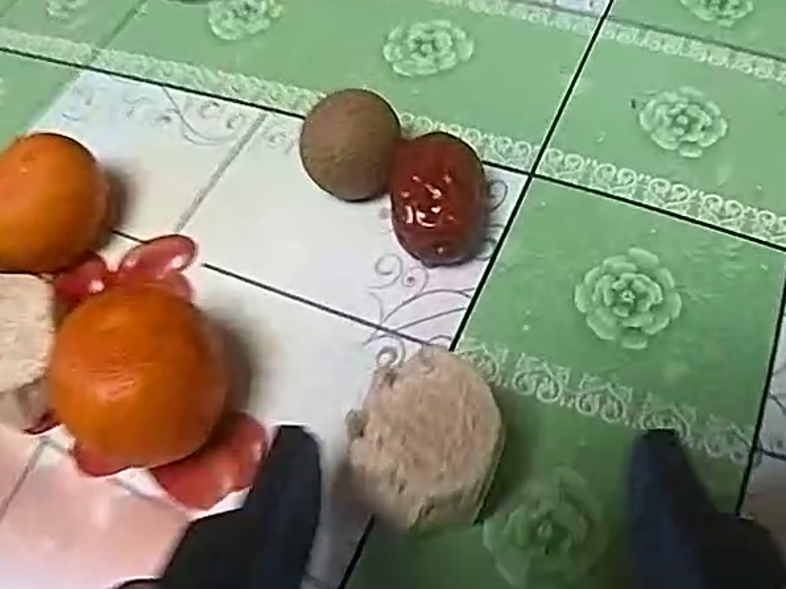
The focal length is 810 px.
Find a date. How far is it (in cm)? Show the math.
Pixel: (438, 185)
Edge pixels: (437, 132), (437, 265)
Size in pixels = 265 - 132 = 133 px
True size ≈ 2.7 cm
Depth = focal length × true size / size in pixels = 810 × 2.7 / 133 = 16.4 cm
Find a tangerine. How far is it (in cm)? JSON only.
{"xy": [42, 191], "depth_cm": 15.5}
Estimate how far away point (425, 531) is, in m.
0.130
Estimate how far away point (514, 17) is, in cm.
21.1
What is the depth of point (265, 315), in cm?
15.8
